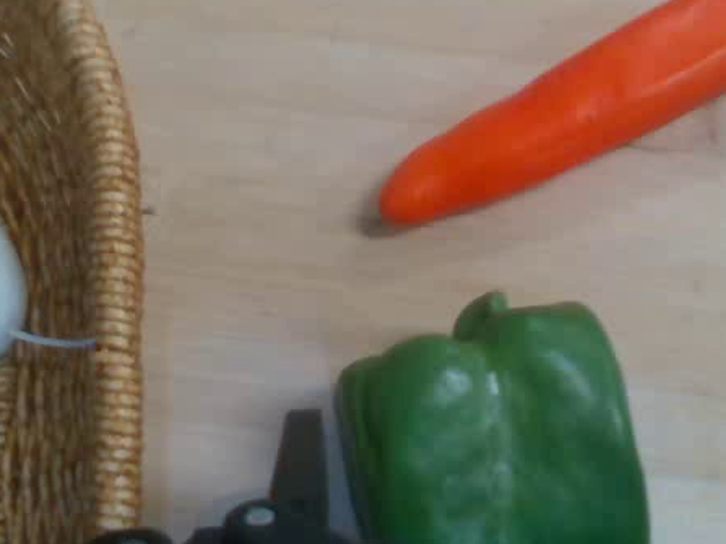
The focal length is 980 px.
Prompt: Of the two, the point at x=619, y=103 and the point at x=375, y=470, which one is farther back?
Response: the point at x=619, y=103

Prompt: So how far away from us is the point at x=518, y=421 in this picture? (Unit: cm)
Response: 22.2 centimetres

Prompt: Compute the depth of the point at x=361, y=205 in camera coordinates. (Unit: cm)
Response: 28.7 centimetres

